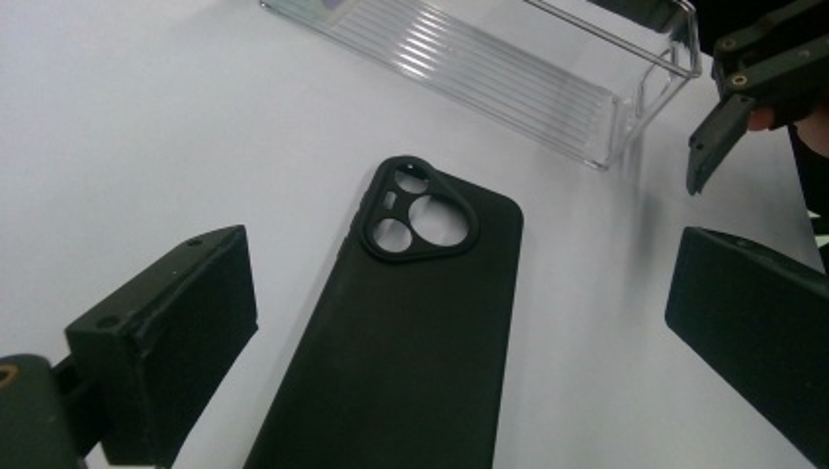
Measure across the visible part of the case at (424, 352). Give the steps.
Real span ≈ 7.6 cm
Endpoints: (316, 306), (501, 386)
Span in pixels = √((501 − 316)² + (386 − 306)²) = 202 px
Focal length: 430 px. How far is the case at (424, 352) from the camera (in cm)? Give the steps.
Depth = focal length × real span / span in pixels = 430 × 7.6 / 202 = 16.2 cm
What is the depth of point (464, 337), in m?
0.168
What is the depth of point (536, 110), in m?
0.280
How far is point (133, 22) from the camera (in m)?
0.234
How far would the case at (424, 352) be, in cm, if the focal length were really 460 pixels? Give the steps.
Depth = focal length × real span / span in pixels = 460 × 7.6 / 202 = 17.3 cm
